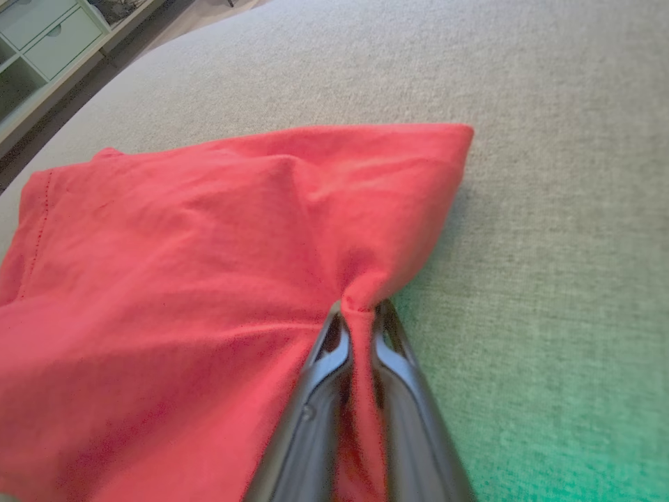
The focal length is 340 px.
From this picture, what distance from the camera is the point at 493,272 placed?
0.093 metres

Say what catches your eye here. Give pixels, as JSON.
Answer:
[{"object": "red cloth", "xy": [189, 265]}]

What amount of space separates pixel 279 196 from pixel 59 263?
0.100 metres

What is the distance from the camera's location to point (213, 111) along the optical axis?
218 mm

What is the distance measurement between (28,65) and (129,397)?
2.306m

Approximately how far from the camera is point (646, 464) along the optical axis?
0.203 ft

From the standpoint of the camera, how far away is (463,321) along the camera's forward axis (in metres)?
0.091

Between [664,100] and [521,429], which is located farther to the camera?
[664,100]

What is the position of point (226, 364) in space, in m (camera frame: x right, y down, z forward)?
(-0.030, 0.032, 0.098)

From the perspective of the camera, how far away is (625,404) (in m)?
0.068

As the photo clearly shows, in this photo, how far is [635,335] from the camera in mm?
72

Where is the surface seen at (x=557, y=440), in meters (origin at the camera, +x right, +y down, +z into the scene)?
(0.048, 0.041, 0.070)

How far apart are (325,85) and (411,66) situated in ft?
0.150

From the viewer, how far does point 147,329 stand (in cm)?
10.6

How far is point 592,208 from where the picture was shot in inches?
3.52

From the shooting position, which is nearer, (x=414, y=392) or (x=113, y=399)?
(x=414, y=392)

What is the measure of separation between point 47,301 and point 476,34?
211mm
